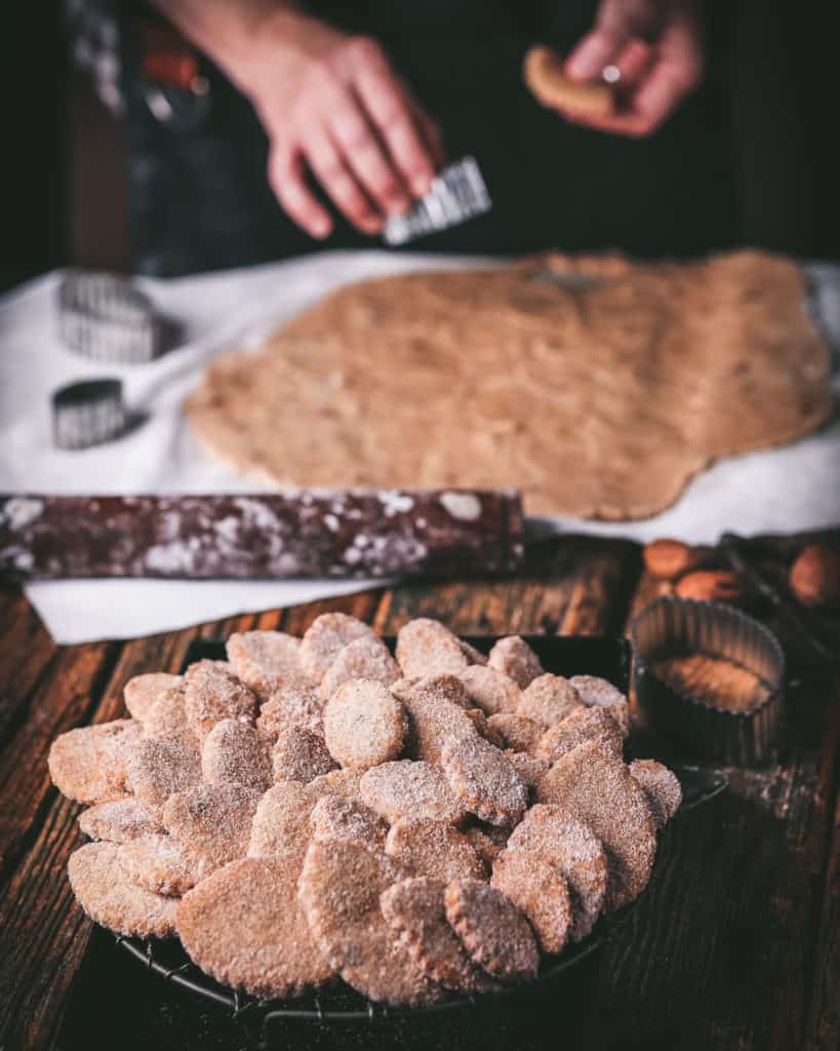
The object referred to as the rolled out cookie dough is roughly 393 millimeters long.
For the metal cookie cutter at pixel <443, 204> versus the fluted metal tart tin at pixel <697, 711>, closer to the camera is the fluted metal tart tin.
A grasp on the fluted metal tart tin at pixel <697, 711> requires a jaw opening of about 68 millimeters.
